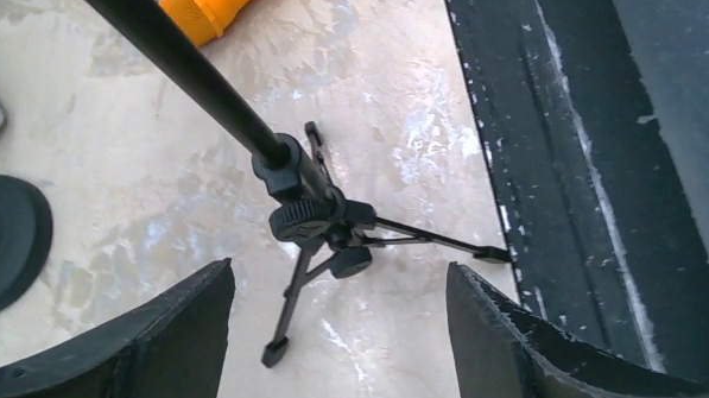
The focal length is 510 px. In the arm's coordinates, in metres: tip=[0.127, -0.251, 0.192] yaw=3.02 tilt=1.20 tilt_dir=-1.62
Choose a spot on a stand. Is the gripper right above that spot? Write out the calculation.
Stand: pixel (318, 218)
Where the gripper would land: (399, 332)
Error right in the image ≈ -0.012 m
Error up in the image ≈ 0.026 m
Image right, in the arm's axes = (cos(yaw), sin(yaw)) = (cos(3.02), sin(3.02)) = (-0.993, 0.121)
Image up, in the arm's axes = (-sin(yaw), cos(yaw)) = (-0.121, -0.993)
Move = error right * image right + error up * image up = -0.012 * (-0.993, 0.121) + 0.026 * (-0.121, -0.993) = (0.009, -0.027) m
Goal = tip + move = (0.127, -0.251) + (0.009, -0.027) = (0.136, -0.278) m
Distance to move = sqrt(0.009^2 + (-0.027)^2) = 0.028 m
Lined up (within 0.02 m)? 0.028 >= 0.02, so no
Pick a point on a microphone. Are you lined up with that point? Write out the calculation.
Microphone: pixel (202, 2)
Where the gripper would land: (399, 332)
Error right in the image ≈ -0.137 m
Error up in the image ≈ 0.232 m
Image right, in the arm's axes = (cos(yaw), sin(yaw)) = (cos(3.02), sin(3.02)) = (-0.993, 0.121)
Image up, in the arm's axes = (-sin(yaw), cos(yaw)) = (-0.121, -0.993)
Move = error right * image right + error up * image up = -0.137 * (-0.993, 0.121) + 0.232 * (-0.121, -0.993) = (0.108, -0.247) m
Goal = tip + move = (0.127, -0.251) + (0.108, -0.247) = (0.235, -0.498) m
Distance to move = sqrt(0.108^2 + (-0.247)^2) = 0.270 m
Lined up (within 0.02 m)? 0.270 >= 0.02, so no
